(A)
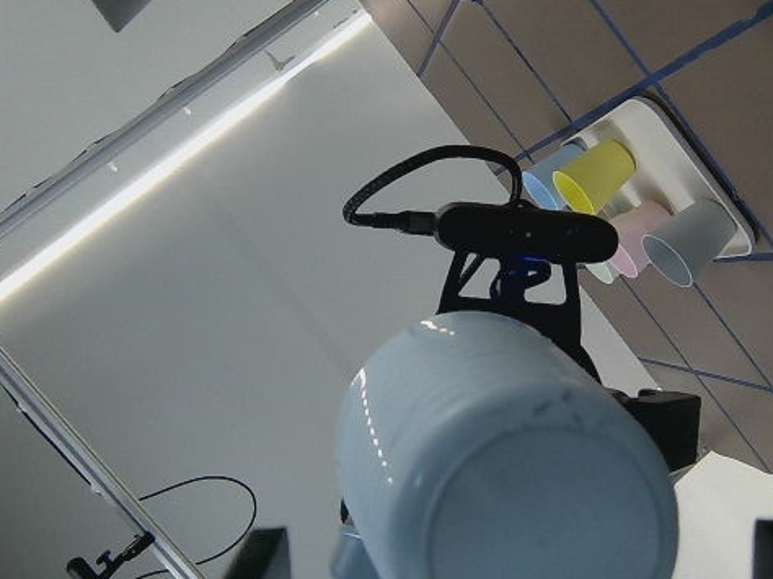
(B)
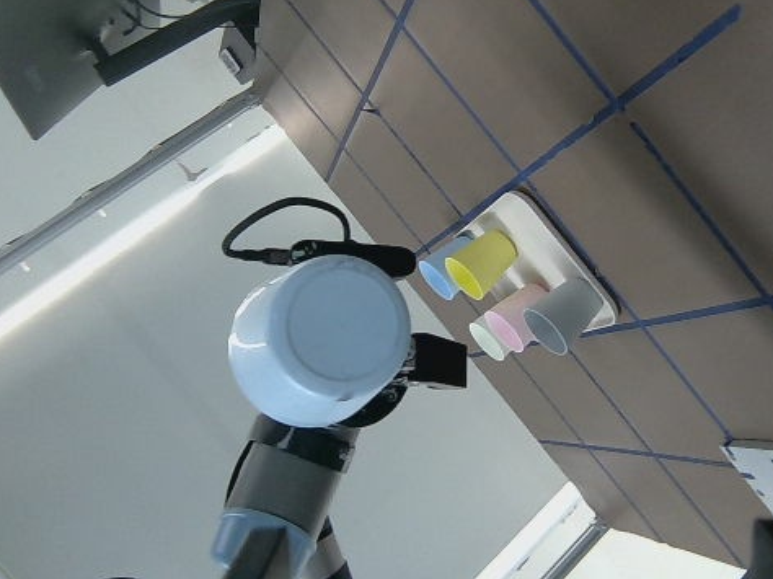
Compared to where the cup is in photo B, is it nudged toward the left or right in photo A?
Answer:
Right
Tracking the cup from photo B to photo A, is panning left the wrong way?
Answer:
Yes
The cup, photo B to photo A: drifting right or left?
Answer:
Right
